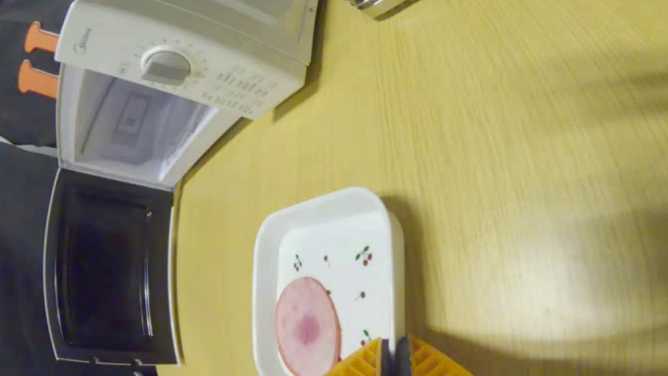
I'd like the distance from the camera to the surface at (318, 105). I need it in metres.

Depth: 0.282m.

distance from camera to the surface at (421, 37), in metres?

Looks like 0.213m.

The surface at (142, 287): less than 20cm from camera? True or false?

False

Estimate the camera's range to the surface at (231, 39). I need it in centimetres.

22.5cm.

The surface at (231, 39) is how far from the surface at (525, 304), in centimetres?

Looks like 28.6cm.

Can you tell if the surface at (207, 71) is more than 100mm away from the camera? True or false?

True

